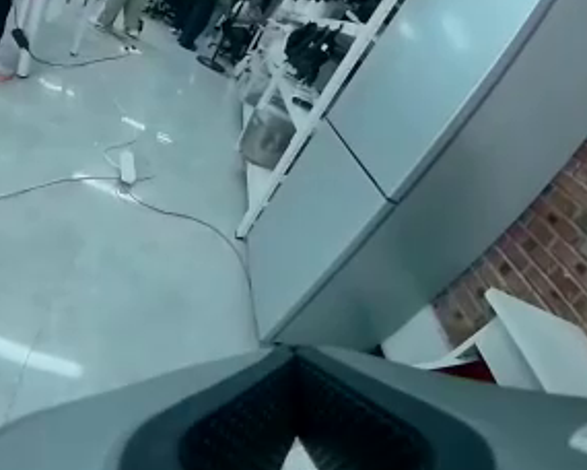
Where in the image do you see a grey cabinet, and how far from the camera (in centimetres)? (x=439, y=118), 63 centimetres
